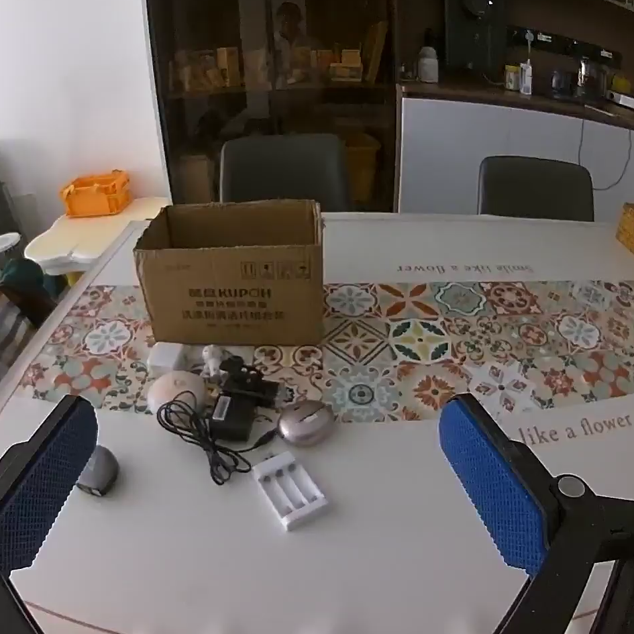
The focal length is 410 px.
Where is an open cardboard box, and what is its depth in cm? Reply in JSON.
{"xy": [235, 275], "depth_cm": 49.1}
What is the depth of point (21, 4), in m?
1.432
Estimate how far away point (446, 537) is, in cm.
29.9
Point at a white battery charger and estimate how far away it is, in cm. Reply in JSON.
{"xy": [289, 493], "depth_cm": 35.6}
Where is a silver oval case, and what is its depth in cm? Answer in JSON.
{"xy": [306, 423], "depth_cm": 40.4}
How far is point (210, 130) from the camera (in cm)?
148.4
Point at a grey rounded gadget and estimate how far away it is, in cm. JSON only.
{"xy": [98, 473], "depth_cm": 35.9}
